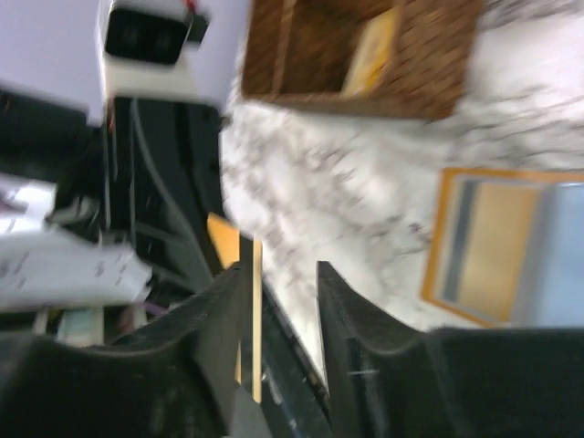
Query: Estimate the true distance between pixel [88, 275] and pixel [476, 44]. (in cm)
Result: Around 50.1 centimetres.
Query: How far off is pixel [9, 231] from whoever took this picture (cm)?
Result: About 34.8 centimetres.
Query: Checking: how far is pixel [538, 30] from my camera right now (cm)?
Result: 21.7 centimetres, roughly.
Query: how far away is pixel [144, 92] from the camera in this shot
(in cm)
Result: Roughly 20.6 centimetres.
Query: I'm wondering how far pixel [382, 97] is from pixel [538, 30]. (in cm)
Result: Approximately 10.1 centimetres.
Query: Need to know the nearer one: pixel [470, 377] or pixel [476, 44].
Result: Pixel [470, 377] is nearer.
Query: Checking: how far is pixel [9, 231] from pixel [470, 377] (cm)?
Result: approx 43.4 centimetres
